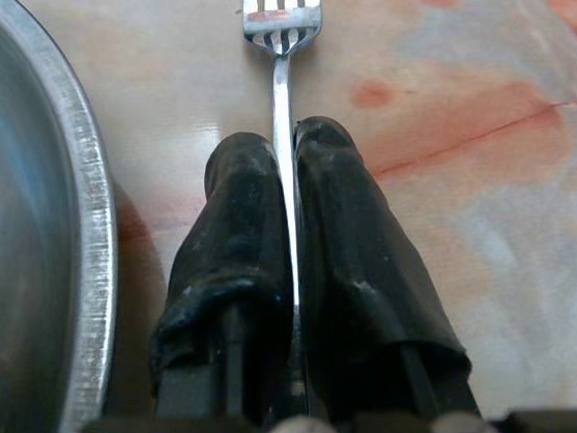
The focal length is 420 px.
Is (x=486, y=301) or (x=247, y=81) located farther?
(x=247, y=81)

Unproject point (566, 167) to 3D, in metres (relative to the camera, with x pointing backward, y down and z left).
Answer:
(-0.110, -0.013, -0.073)

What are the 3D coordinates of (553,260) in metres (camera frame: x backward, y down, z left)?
(-0.099, 0.010, -0.062)

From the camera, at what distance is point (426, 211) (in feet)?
0.34

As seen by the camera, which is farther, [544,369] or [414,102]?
[414,102]

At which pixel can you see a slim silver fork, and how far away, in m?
[282,15], 0.117 m

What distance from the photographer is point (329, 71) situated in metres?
0.12

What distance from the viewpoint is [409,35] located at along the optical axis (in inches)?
5.03

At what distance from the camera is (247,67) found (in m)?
0.12

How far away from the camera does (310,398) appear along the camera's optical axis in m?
0.07

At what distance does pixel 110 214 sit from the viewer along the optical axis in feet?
0.22

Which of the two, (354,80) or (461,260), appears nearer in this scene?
(461,260)

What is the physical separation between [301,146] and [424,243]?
1.50 inches

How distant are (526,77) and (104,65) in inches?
4.90

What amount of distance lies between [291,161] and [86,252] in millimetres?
51

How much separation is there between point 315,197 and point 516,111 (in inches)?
3.22

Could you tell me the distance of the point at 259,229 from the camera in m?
0.06

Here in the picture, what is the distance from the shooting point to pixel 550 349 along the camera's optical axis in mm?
90
